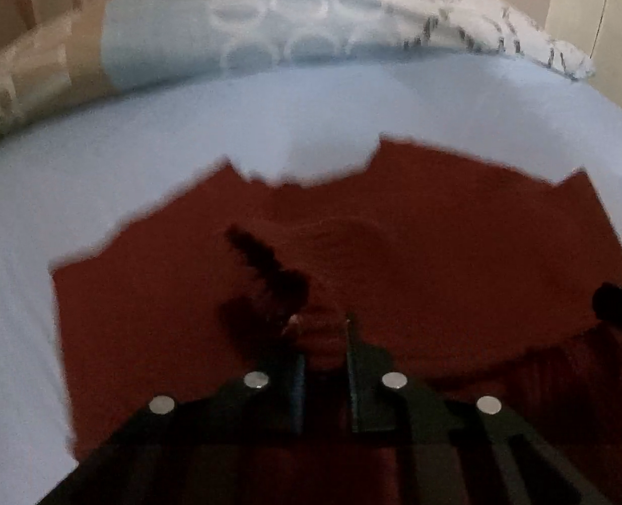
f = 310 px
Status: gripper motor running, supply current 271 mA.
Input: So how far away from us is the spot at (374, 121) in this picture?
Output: 314 mm
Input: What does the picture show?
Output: A dark gripper is over a rumpled dark red piece of fabric lying on a pale bluish-white surface, with a patterned cloth along the far edge.
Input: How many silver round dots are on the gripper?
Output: Four.
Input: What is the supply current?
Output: The supply current is 271 mA.
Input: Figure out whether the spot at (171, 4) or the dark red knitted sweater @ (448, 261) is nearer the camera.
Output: the dark red knitted sweater @ (448, 261)
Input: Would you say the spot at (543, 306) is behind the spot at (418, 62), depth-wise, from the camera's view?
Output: no
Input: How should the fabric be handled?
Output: Pinch a fold and lift gently.
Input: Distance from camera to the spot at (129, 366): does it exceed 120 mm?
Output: yes
